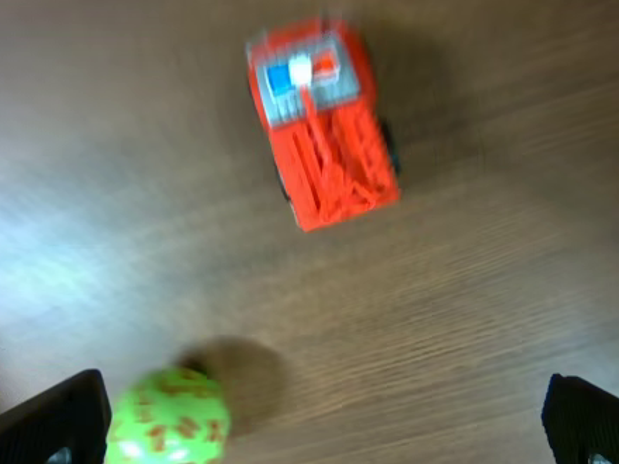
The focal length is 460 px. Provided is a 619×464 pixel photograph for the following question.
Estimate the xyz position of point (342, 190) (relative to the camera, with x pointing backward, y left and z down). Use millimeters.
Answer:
(-198, -15, -18)

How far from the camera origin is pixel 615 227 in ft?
0.82

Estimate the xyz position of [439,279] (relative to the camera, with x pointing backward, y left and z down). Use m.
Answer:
(-0.265, -0.077, 0.028)

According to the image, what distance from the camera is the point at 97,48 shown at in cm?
27.1

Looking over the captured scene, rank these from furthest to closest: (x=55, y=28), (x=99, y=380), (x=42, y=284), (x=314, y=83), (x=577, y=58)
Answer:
(x=42, y=284) → (x=55, y=28) → (x=577, y=58) → (x=314, y=83) → (x=99, y=380)

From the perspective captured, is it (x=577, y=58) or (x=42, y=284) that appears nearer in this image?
(x=577, y=58)

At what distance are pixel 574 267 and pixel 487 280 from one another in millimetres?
51

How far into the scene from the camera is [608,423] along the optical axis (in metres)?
0.07

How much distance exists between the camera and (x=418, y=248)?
0.867 ft

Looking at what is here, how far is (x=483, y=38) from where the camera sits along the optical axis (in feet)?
0.80

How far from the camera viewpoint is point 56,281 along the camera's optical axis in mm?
293

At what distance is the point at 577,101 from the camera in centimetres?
24.3

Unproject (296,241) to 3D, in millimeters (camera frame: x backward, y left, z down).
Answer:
(-272, 7, 5)

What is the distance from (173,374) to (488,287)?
185 millimetres

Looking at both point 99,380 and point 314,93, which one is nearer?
point 99,380

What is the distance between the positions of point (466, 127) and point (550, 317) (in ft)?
0.40

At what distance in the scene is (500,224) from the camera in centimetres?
25.7

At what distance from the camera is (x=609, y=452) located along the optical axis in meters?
0.07

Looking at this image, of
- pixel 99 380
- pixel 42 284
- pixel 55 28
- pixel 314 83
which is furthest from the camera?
pixel 42 284

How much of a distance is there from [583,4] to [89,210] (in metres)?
0.31

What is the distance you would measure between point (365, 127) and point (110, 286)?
0.19 metres

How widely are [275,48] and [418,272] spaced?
0.484 ft

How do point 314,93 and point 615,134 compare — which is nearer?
point 314,93
